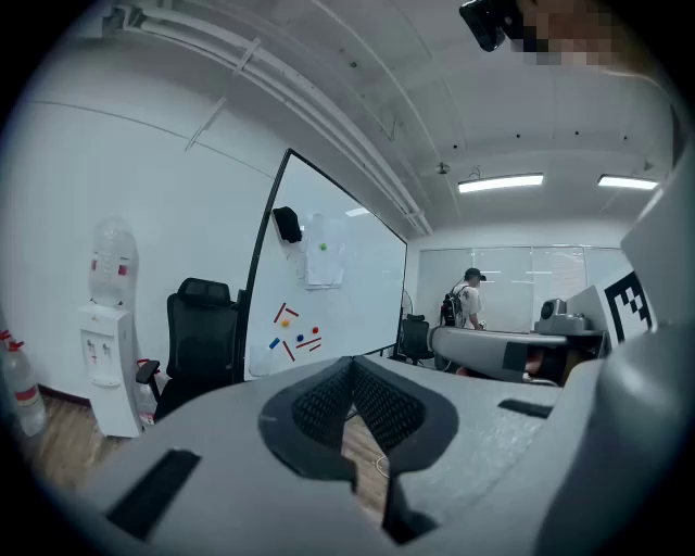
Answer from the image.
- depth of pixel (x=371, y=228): 99.6 cm.
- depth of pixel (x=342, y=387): 8.9 cm.
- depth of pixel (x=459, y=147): 202.0 cm.
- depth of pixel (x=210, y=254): 102.3 cm.
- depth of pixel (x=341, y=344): 79.9 cm.
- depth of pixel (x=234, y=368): 42.2 cm.
